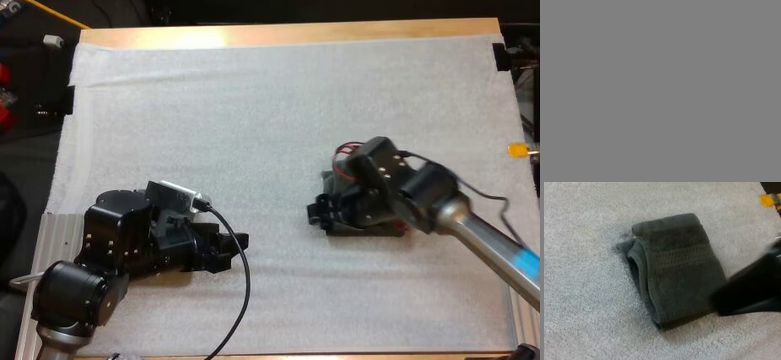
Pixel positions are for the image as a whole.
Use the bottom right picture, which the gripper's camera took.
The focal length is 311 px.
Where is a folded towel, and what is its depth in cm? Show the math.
Position in the image: (674, 275)
Opposite edges: (652, 220), (698, 317)
Span in the image = √((698 - 652)² + (317 - 220)²) = 107 px
Actual span ≈ 13.3 cm
Distance = focal length × actual span / span in the image = 311 × 13.3 / 107 = 38.7 cm
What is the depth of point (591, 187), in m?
0.37
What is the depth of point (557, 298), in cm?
30.4
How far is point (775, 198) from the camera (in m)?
0.60
